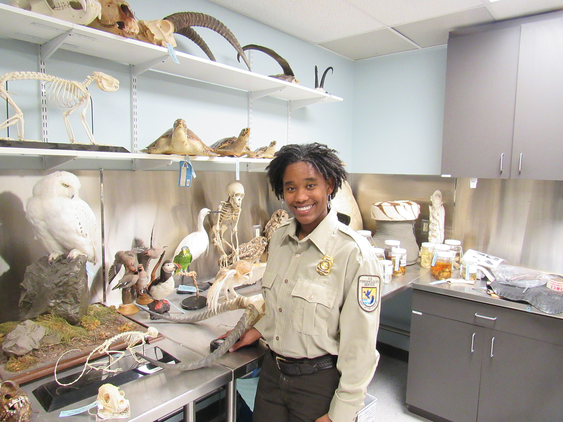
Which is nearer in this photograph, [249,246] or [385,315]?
[249,246]

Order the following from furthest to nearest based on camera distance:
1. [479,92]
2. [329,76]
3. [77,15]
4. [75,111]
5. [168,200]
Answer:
[329,76] → [479,92] → [168,200] → [75,111] → [77,15]

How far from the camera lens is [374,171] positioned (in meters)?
3.62

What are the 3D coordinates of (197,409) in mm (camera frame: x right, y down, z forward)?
(-527, 1247, 2350)

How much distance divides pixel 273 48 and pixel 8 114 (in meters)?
1.81

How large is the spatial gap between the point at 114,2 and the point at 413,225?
259cm

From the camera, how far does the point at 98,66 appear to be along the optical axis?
185cm

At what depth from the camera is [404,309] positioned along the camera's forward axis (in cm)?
340

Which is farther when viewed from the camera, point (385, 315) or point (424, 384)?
point (385, 315)

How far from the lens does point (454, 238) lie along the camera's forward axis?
306 centimetres

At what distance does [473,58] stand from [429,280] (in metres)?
1.58

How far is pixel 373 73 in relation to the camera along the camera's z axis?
3543mm

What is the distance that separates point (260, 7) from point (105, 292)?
1955 mm

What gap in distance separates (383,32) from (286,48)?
753mm

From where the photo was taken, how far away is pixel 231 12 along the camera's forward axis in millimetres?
2455

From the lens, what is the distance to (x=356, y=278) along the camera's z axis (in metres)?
1.19

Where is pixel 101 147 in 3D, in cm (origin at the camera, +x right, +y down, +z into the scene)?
(-78, -28, 161)

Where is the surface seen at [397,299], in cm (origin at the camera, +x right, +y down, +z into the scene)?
(105, 81, 340)

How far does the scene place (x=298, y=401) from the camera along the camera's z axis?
1251 mm

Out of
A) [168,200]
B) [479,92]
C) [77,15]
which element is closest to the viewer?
[77,15]

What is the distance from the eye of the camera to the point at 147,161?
1968mm

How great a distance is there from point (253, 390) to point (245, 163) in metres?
1.54
